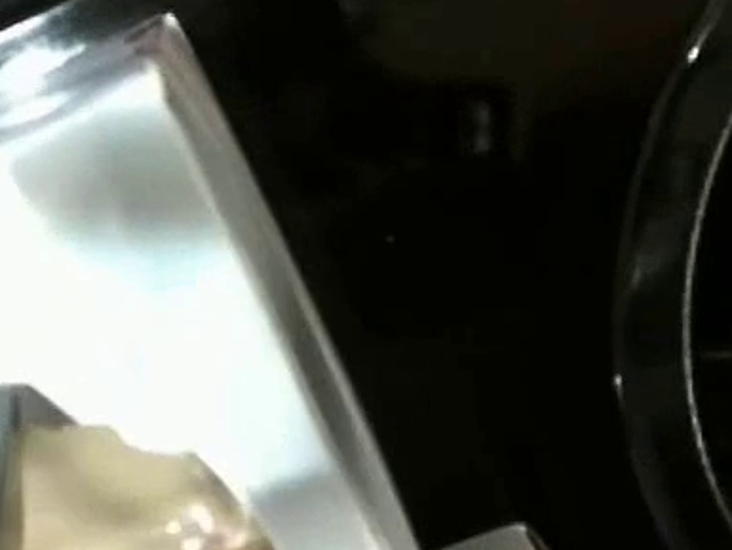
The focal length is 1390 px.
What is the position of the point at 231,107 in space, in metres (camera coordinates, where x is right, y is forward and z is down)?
(-0.027, 0.275, -0.033)

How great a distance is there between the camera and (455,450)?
0.982ft

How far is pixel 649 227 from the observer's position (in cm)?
29.0

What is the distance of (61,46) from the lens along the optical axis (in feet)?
0.874

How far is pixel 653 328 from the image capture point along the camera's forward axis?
29.4 centimetres

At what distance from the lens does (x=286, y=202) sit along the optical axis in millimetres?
281

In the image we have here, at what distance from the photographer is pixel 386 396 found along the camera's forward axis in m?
0.295

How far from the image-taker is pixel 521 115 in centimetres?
28.3

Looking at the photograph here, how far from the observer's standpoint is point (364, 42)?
0.276 m

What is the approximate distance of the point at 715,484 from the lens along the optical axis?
0.998ft
